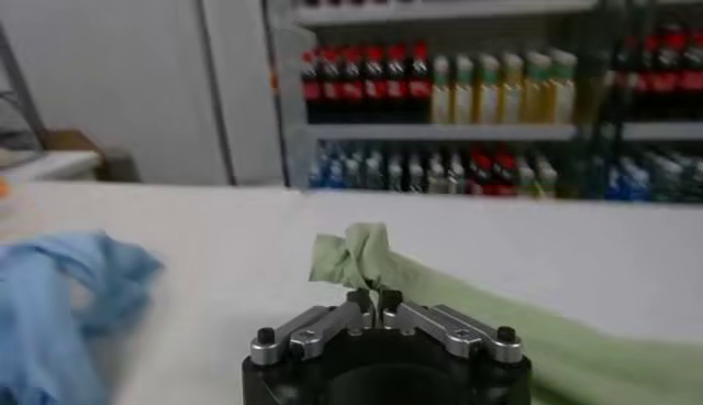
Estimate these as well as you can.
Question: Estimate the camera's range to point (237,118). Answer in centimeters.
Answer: About 191.1 cm

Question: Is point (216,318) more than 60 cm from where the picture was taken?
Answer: No

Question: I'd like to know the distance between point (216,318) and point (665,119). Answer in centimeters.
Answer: About 131.6 cm

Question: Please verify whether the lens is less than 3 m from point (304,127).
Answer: Yes

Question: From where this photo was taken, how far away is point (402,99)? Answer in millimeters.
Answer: About 1160 mm

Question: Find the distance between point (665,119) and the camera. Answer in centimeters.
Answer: About 105.1 cm

